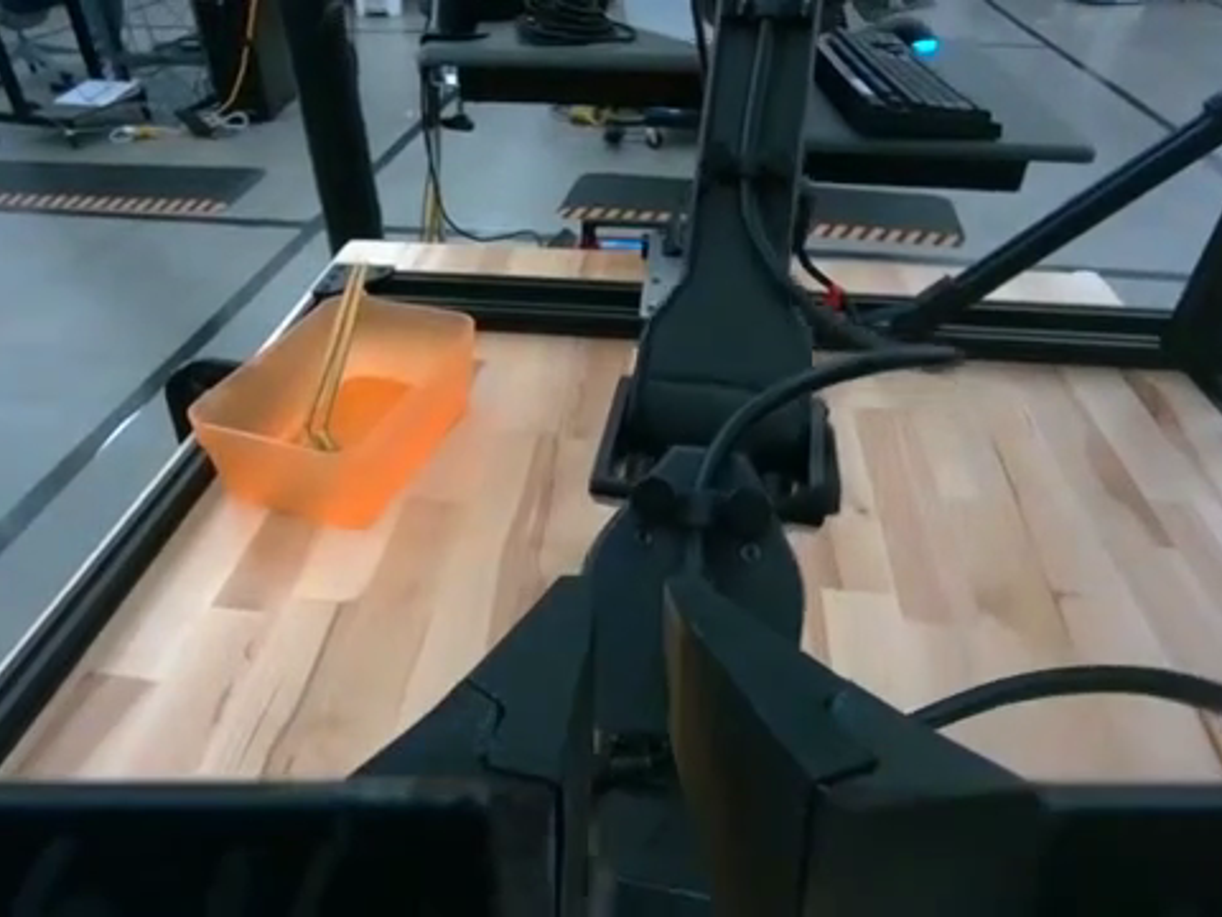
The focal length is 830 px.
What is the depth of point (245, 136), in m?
3.945
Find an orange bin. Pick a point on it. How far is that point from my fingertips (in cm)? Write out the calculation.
Where the fingertips would meet: at (631, 610), depth ≈ 11.0 cm
Orange bin: at (390, 449), depth ≈ 52.8 cm
Forward = object depth - fingertip depth = 52.8 - 11.0 = 41.8 cm
Right of the fingertips ≈ -11.5 cm
Down from the fingertips ≈ -3.0 cm
Total distance = √(forward² + right² + down²) = √(41.8² + (-11.5)² + (-3.0)²) = 43.5 cm
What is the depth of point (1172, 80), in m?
4.115
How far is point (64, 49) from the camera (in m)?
4.252
